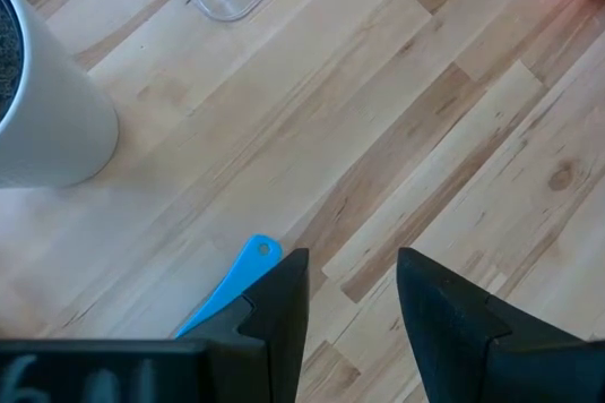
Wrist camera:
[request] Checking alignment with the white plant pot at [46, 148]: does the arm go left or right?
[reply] Left.
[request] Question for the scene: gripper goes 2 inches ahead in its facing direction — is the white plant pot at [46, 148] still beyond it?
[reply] Yep.
